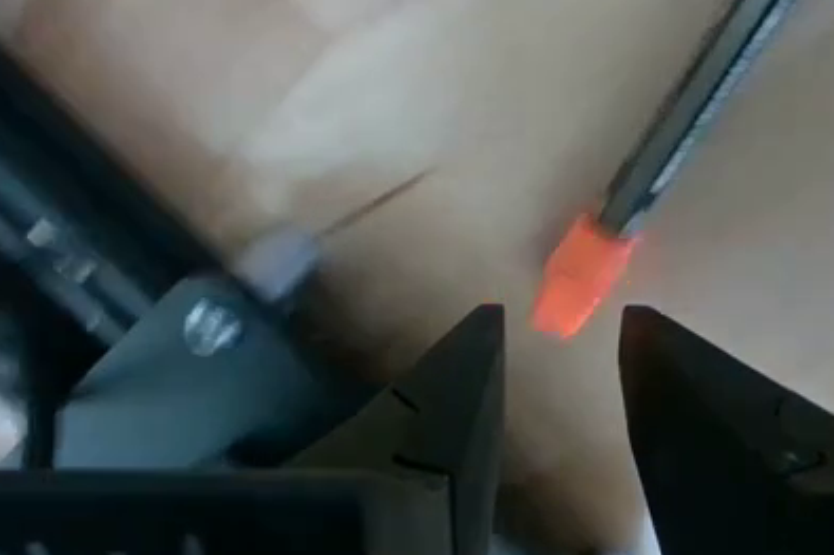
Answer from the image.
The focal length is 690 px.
<question>The thin dark pencil at pixel (744, 43) is on the left or the right of the end effector?</question>
<answer>right</answer>
<question>by how far is the thin dark pencil at pixel (744, 43) above or below the gripper axis in the wrist cam image
Use centimetres. Just the number. Count up as positive.</question>
<answer>4.7</answer>
